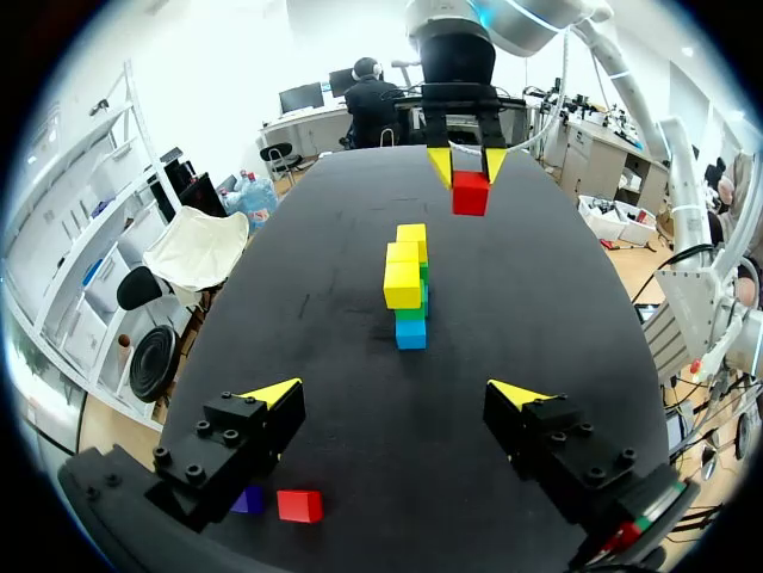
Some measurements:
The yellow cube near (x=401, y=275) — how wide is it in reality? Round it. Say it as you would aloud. three centimetres
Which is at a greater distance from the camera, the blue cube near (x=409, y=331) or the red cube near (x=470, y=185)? the blue cube
